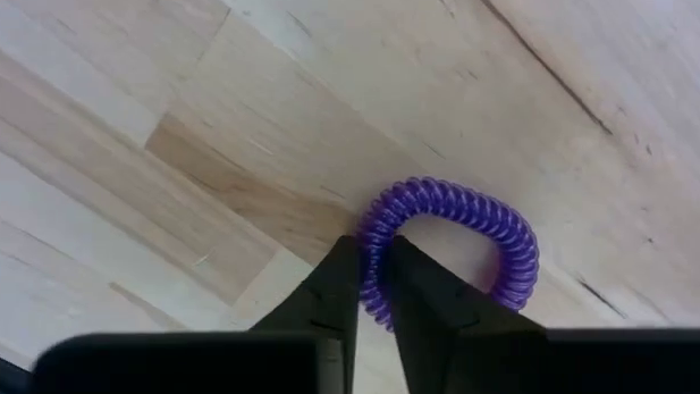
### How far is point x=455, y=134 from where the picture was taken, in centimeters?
Approximately 10.1 cm.

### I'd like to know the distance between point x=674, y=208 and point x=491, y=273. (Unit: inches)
Roughly 2.2 in.

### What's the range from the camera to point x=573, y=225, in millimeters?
Approximately 111 mm.

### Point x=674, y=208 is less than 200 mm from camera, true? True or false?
True

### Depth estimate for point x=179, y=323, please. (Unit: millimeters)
It's roughly 125 mm from the lens.

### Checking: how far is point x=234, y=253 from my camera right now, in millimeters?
Maybe 115 mm.

